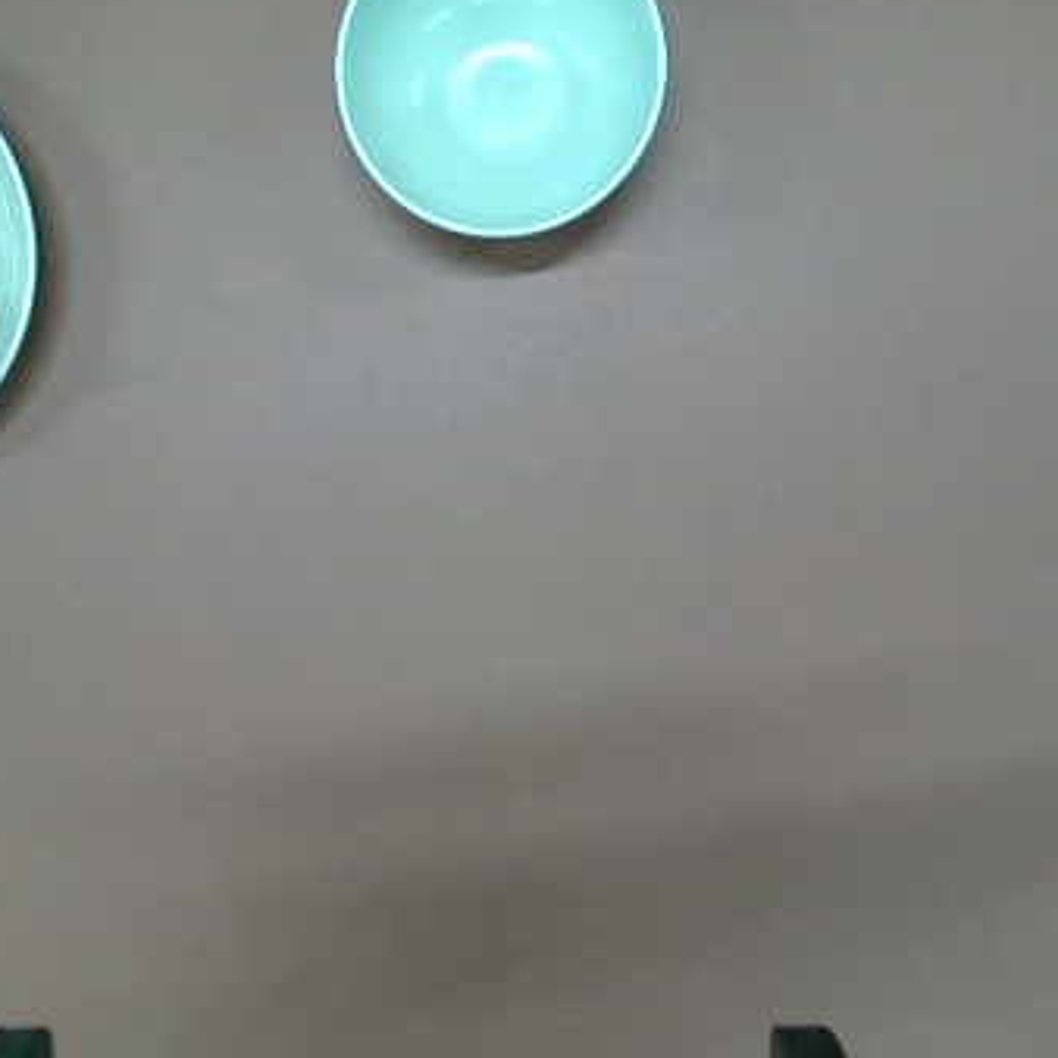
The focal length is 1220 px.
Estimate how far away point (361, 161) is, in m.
0.543
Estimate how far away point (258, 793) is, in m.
0.576
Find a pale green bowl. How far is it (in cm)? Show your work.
Location: (499, 48)
Edge pixels: (336, 65), (665, 65)
Size in the image = 665 − 336 = 329 px
Actual size ≈ 13.4 cm
Distance from the camera = focal length × actual size / size in the image = 1220 × 13.4 / 329 = 49.7 cm
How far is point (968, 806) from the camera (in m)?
0.569
